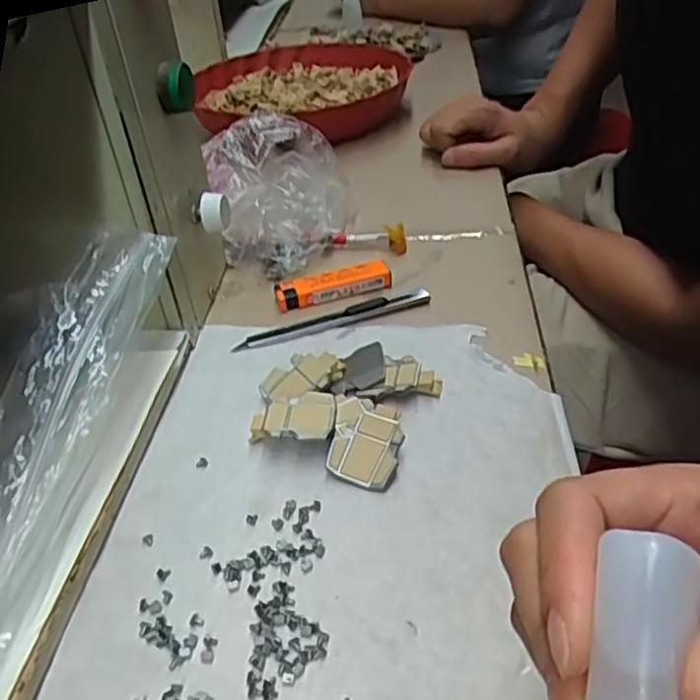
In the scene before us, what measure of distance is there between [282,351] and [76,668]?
8.33 inches

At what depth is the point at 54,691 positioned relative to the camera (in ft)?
0.910

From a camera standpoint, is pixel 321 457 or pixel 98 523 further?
pixel 321 457

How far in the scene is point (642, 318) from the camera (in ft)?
1.788

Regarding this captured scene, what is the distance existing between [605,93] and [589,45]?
0.256 feet

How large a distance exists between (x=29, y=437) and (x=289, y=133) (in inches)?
12.32

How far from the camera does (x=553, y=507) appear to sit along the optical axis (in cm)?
17.0

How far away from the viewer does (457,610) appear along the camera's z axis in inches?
11.39

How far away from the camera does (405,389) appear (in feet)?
1.285

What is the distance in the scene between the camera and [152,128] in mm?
403

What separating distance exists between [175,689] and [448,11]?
36.18 inches

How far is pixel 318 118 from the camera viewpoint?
64.3 centimetres

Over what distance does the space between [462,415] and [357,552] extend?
10.2 cm

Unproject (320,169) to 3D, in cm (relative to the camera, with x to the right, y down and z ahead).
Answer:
(-2.3, -14.1, 55.2)

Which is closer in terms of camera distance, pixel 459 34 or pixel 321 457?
pixel 321 457

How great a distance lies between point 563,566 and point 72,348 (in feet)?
0.800

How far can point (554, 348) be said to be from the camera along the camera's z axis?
0.588m

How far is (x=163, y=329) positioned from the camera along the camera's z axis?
439mm

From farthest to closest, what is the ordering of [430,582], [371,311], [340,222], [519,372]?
1. [340,222]
2. [371,311]
3. [519,372]
4. [430,582]

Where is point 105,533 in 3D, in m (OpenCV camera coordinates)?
(-0.113, 0.085, 0.325)

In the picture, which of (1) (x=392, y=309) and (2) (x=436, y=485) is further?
(1) (x=392, y=309)

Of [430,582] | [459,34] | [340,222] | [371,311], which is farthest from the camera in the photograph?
[459,34]

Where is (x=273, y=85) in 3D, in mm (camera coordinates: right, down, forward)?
(-86, -299, 799)
